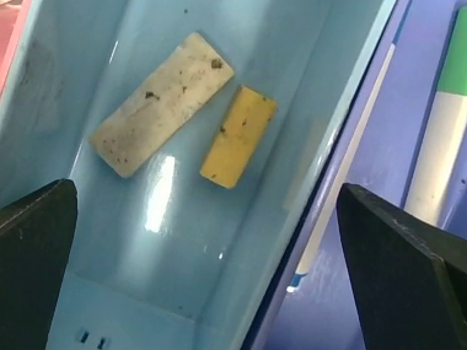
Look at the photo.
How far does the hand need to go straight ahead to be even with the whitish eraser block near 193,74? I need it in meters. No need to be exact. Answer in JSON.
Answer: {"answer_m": 0.06}
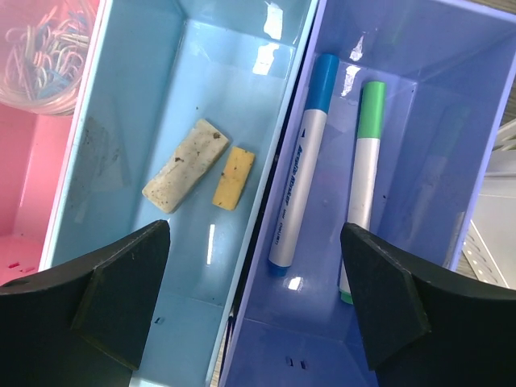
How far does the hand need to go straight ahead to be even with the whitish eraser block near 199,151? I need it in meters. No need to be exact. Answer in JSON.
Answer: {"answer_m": 0.05}
